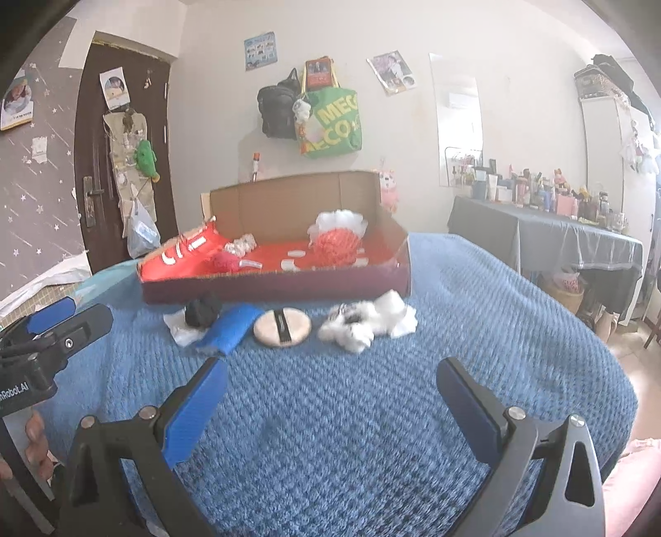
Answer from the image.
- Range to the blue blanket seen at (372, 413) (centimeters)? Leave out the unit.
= 14.2
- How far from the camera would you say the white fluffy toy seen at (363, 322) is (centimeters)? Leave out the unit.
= 21.6
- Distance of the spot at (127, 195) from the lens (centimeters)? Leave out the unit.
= 97.9
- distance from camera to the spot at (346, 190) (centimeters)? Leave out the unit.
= 46.4
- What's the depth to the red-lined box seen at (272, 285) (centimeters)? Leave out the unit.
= 26.7
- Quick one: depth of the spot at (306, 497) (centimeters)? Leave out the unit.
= 9.2
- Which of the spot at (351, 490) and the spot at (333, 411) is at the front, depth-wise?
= spot at (351, 490)
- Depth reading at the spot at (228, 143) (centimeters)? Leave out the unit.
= 127.4
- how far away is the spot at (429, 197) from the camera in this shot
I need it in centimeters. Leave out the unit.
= 131.2
